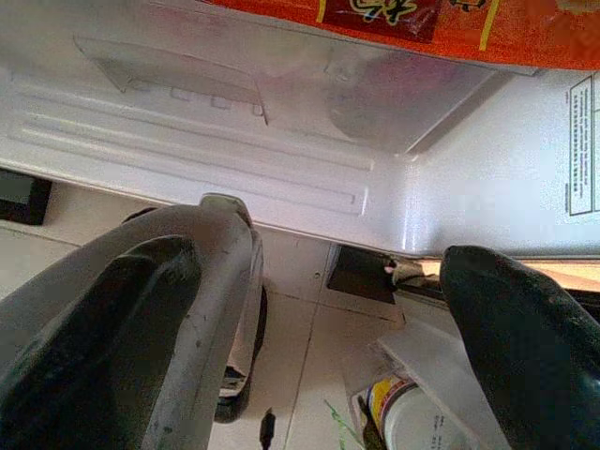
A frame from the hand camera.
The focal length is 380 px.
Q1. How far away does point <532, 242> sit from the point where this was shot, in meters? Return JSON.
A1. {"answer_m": 0.215}

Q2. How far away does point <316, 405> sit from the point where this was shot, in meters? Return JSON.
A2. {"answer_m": 0.607}

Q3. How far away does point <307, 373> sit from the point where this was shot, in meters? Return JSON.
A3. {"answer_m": 0.610}

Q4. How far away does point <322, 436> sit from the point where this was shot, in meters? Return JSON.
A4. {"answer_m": 0.608}

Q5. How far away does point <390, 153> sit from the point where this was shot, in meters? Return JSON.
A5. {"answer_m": 0.405}

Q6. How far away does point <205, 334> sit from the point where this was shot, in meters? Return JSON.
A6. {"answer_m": 0.117}

